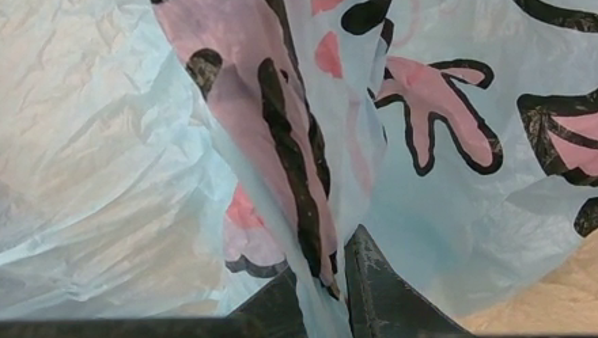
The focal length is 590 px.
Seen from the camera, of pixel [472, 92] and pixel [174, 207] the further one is pixel [174, 207].
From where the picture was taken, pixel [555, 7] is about 190 millimeters away.
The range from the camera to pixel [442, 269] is 215 millimeters.
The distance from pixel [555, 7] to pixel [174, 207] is 170 millimeters.
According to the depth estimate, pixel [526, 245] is 206 millimeters from the camera.
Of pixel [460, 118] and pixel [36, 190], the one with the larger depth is pixel [36, 190].
